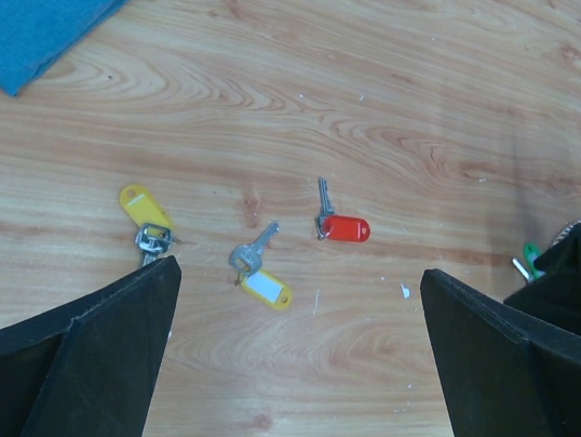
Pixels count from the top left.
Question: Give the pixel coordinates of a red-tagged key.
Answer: (342, 227)

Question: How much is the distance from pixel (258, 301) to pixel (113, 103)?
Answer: 191 millimetres

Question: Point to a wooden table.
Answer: (433, 85)

